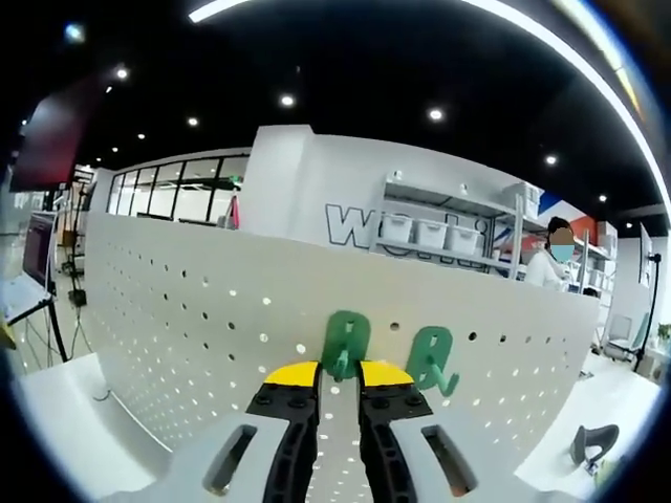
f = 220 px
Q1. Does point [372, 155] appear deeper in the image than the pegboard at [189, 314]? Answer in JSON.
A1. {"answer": true}

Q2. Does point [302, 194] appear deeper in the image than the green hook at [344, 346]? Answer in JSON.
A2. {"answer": true}

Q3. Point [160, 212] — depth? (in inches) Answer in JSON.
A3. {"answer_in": 138.1}

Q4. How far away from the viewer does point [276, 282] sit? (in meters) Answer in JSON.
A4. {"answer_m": 0.129}

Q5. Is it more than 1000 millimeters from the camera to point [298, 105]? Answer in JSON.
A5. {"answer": true}

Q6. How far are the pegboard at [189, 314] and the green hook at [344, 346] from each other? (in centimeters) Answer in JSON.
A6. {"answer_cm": 12.3}

